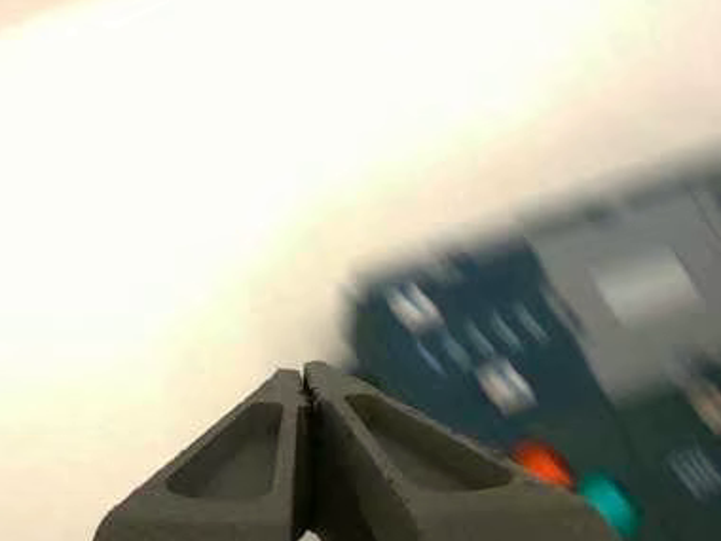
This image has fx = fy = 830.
Prompt: I'd like the distance from the camera to the spot at pixel column 69, row 395.
Response: 0.514 m

Prompt: Identify whichever of the spot at pixel column 65, row 73 and the box at column 661, row 367 lies farther from the camera.
Response: the spot at pixel column 65, row 73

Prompt: Estimate the distance between the camera and the spot at pixel column 412, row 245.
Response: 0.560 m

Prompt: The spot at pixel column 644, row 342 and the spot at pixel column 122, row 266: which one is nearer to the camera?
Response: the spot at pixel column 644, row 342

Prompt: how far away is the spot at pixel column 477, row 156 from the camera in this shot
Response: 0.584 m

